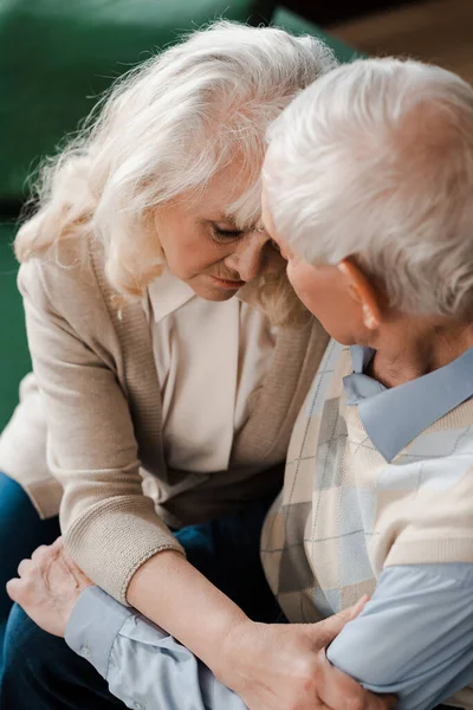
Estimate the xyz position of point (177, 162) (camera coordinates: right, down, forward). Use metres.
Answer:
(-0.07, -0.24, 1.28)

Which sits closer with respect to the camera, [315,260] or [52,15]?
[315,260]

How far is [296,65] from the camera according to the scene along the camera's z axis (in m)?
1.30

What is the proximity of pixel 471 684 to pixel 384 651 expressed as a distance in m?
0.21

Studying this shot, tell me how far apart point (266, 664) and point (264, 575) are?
17.8 inches

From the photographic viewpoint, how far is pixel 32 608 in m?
1.53

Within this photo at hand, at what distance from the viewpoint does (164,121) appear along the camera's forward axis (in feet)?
4.20

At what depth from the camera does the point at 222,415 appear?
5.32 feet

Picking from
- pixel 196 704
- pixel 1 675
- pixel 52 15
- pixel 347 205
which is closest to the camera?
pixel 347 205

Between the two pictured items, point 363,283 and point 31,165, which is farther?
point 31,165

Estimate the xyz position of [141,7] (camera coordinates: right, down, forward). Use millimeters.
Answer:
(-212, -775, 2240)

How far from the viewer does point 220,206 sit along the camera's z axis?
1.28 meters

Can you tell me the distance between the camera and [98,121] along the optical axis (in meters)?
1.52

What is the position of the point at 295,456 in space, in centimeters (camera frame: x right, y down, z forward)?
(9, 15, 148)

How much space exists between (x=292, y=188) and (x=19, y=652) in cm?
88

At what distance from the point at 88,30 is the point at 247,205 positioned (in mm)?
1171

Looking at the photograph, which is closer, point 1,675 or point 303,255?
point 303,255

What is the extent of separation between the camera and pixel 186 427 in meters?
1.64

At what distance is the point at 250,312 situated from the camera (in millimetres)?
1572

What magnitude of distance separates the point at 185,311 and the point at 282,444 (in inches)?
11.2

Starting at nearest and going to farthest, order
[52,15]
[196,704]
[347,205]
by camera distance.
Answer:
[347,205] → [196,704] → [52,15]

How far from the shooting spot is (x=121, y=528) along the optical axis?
1.47 meters

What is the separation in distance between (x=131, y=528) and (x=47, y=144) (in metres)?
1.17
